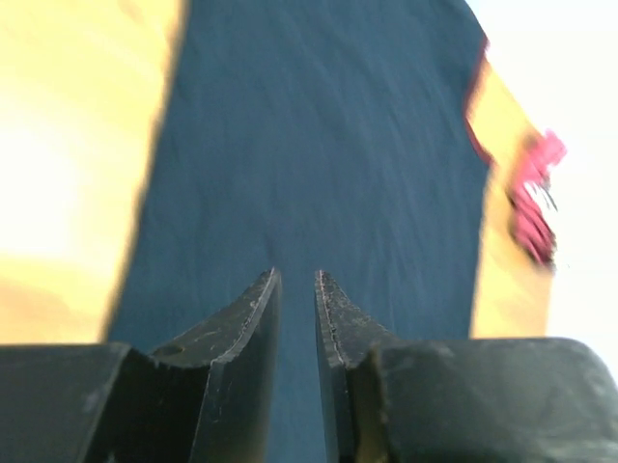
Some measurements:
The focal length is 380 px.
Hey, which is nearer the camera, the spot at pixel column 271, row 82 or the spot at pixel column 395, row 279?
The spot at pixel column 271, row 82.
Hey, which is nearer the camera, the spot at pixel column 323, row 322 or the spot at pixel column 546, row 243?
The spot at pixel column 323, row 322.
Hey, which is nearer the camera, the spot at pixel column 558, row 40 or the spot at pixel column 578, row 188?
The spot at pixel column 558, row 40.
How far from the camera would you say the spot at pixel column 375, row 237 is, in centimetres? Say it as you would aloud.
Forty-two centimetres.
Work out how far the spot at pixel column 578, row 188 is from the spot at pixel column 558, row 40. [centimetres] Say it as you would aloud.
Twenty-five centimetres.
